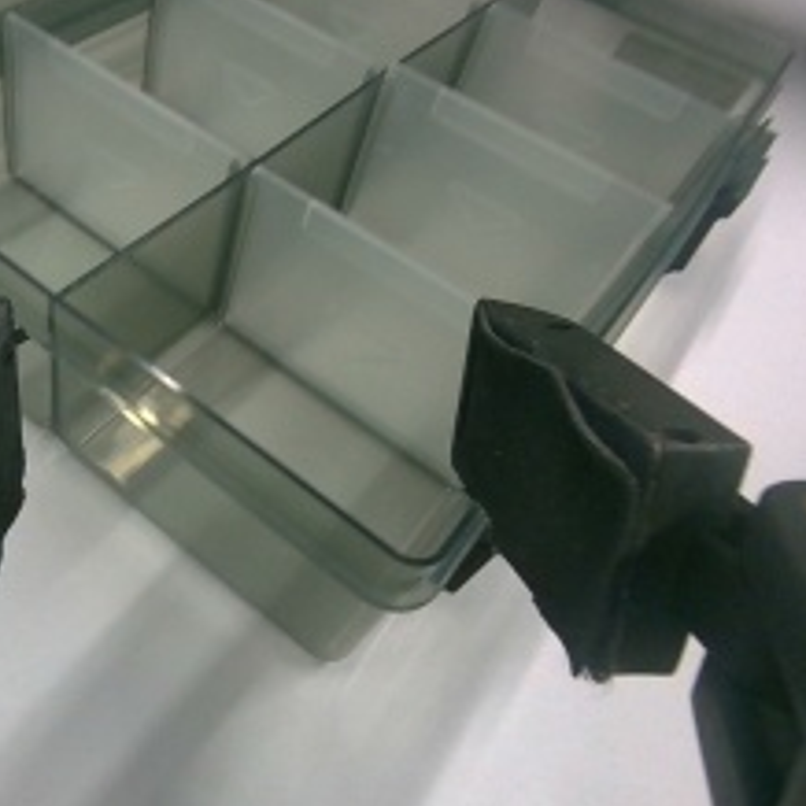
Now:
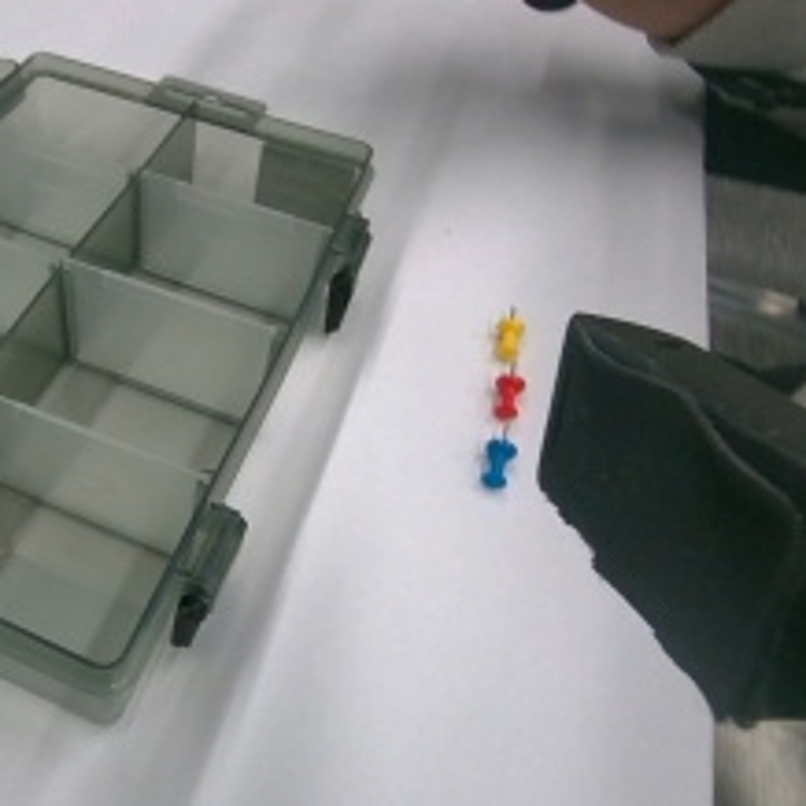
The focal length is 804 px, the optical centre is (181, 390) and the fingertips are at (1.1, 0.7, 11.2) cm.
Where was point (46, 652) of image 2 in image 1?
[316, 517]
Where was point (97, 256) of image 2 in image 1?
[429, 74]
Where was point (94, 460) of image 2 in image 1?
[385, 310]
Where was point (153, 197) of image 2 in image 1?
[496, 38]
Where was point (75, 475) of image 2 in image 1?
[346, 329]
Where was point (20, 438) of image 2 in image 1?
[293, 256]
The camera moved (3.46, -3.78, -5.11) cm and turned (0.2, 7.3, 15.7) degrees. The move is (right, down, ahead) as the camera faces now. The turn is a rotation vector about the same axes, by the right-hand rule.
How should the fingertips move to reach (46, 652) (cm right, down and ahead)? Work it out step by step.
Match in image 1: (316, 517)
Lens distortion: small
Without the rotation = (316, 517) rotated by (-0.2, -7.3, -15.7) degrees = (243, 491)
Parallax in x = 243 - 46 = 197 px
Pixels from centre = 243 - 181 = 62 px
Depth = (focal length · move right - pixels from centre · move ahead) / parallax = (804 · 3.46 - 62 · (-5.11)) / 197 = (2781.84 - (-316.82)) / 197 = 3098.66 / 197 = 15.7 cm
Right of the camera = (x - centre x) · depth / focal length = (46 - 181) · 15.7 / 804 = -2.6 cm
Down from the camera = (y - centre y) · depth / focal length = (652 - 390) · 15.7 / 804 = 5.1 cm
From the fingertips = (right, down, depth) - fingertips = (-2.6, 5.1, 15.7) - (1.1, 0.7, 11.2) = (-3.7, 4.4, 4.5) cm
Would closing now pinch that exact spot? no
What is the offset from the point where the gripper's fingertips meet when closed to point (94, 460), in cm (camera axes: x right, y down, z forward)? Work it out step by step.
Match in image 1: (385, 310)
Lens distortion: small
Without the rotation = (385, 310) rotated by (-0.2, -7.3, -15.7) degrees = (252, 277)
Parallax in y = 277 - 460 = -183 px
Pixels from centre = 277 - 390 = -113 px
Depth = (focal length · move down - pixels from centre · move ahead) / parallax = (804 · (-3.78) - (-113) · (-5.11)) / (-183) = (-3039.12 - 577.43) / (-183) = -3616.55 / (-183) = 19.8 cm
Right of the camera = (x - centre x) · depth / focal length = (94 - 181) · 19.8 / 804 = -2.1 cm
Down from the camera = (y - centre y) · depth / focal length = (460 - 390) · 19.8 / 804 = 1.7 cm
From the fingertips = (right, down, depth) - fingertips = (-2.1, 1.7, 19.8) - (1.1, 0.7, 11.2) = (-3.2, 1.0, 8.6) cm
Would closing now pinch that exact spot? no
